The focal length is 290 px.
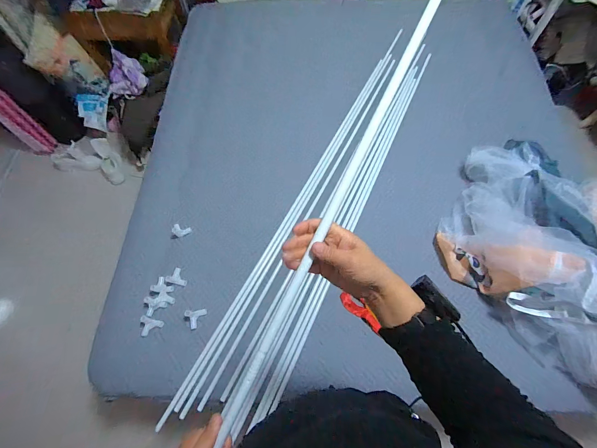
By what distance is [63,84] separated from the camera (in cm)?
172.5

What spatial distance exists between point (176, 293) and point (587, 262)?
118.9 centimetres

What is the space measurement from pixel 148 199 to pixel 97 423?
1042 millimetres

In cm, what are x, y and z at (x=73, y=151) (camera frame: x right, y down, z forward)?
(-136.0, -43.8, 175.8)

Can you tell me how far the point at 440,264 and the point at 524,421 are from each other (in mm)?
717

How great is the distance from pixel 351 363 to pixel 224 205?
0.72 m

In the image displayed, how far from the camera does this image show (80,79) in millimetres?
1748

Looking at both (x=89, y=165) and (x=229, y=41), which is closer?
(x=229, y=41)

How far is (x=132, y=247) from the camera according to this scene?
1.04 m

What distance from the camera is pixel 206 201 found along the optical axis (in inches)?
45.36

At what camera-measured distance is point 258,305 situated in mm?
951

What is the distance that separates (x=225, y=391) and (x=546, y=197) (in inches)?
42.29

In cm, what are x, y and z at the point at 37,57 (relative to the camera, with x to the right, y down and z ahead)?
(-143.5, -91.4, 159.7)

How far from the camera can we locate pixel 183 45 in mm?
1495

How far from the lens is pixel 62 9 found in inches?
59.63

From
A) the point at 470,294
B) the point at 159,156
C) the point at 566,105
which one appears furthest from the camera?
the point at 566,105

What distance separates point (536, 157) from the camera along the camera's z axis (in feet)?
3.16

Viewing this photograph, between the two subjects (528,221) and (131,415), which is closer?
(528,221)

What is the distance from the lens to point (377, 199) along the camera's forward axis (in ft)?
3.74

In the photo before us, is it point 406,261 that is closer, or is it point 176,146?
point 406,261

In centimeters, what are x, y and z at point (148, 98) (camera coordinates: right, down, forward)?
(-84.1, -70.0, 162.6)

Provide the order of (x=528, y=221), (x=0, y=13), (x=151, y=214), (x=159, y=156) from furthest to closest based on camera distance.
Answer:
(x=0, y=13), (x=159, y=156), (x=151, y=214), (x=528, y=221)

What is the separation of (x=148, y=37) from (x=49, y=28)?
0.49m
